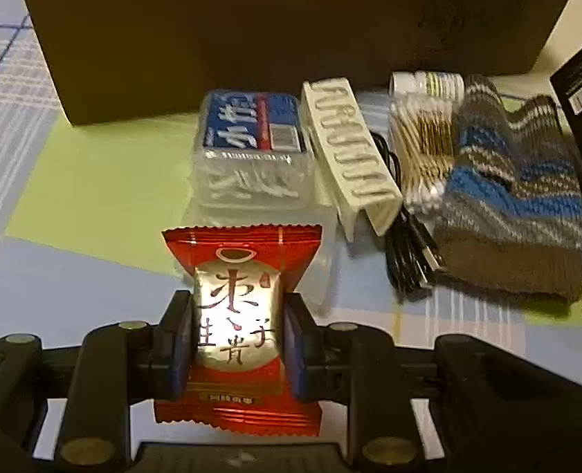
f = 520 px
depth at the point at (40,300) - 9.9 inches
viewer distance to the brown box at (302,15) - 10.4 inches
the red snack packet depth value - 5.6 inches
the point at (475,12) observed depth - 11.4 inches
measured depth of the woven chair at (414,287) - no woven chair visible
